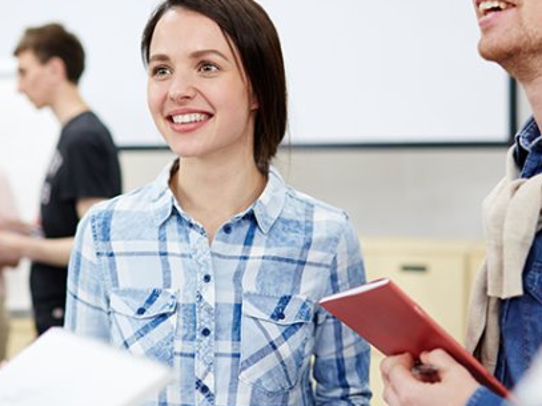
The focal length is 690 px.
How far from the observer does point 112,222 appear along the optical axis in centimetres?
139

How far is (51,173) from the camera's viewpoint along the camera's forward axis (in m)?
2.49

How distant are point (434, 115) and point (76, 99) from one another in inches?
74.1

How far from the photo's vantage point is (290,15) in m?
3.75

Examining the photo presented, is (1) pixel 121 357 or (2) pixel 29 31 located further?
(2) pixel 29 31

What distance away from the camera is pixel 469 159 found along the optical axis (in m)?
3.79

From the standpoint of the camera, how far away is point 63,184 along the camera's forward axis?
2436 millimetres

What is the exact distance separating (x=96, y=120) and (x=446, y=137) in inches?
75.5

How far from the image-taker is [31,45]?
109 inches

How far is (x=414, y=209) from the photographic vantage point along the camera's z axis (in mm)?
3834

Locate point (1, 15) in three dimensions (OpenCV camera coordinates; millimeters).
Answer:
(-1699, -1187, 4244)

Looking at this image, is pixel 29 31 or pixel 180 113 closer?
pixel 180 113

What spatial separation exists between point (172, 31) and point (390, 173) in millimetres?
2579

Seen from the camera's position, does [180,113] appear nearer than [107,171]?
Yes

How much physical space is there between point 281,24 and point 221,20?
8.04 ft

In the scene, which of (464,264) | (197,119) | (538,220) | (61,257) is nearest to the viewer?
(538,220)

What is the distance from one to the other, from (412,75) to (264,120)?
2.32m

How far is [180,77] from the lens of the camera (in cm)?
140

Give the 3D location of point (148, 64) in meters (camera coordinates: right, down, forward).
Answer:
(-0.27, -0.30, 1.50)

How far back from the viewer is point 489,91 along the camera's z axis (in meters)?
3.60

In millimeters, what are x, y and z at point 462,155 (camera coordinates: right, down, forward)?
(1027, -257, 3793)

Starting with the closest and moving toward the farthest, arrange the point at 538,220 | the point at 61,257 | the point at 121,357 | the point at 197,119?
the point at 121,357 < the point at 538,220 < the point at 197,119 < the point at 61,257

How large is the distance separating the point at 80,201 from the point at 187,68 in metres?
1.17
